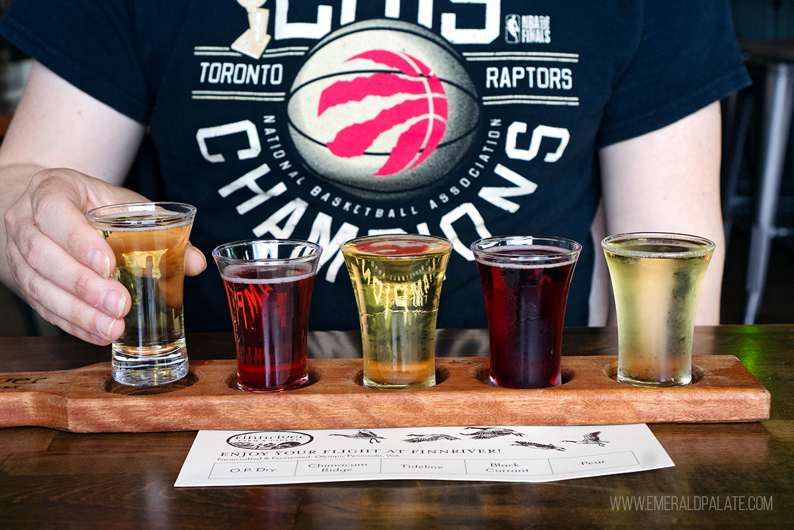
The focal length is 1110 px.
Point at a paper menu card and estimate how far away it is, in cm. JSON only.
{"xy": [421, 456], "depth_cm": 57.8}
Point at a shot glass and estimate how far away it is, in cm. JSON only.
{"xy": [149, 287], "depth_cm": 63.2}
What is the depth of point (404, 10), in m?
0.834
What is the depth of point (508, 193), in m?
0.860
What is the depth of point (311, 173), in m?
0.842
